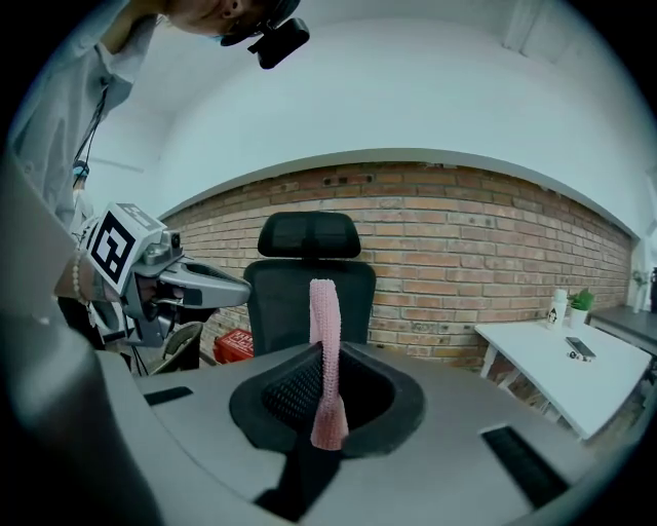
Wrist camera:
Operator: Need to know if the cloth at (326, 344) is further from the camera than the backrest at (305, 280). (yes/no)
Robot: no
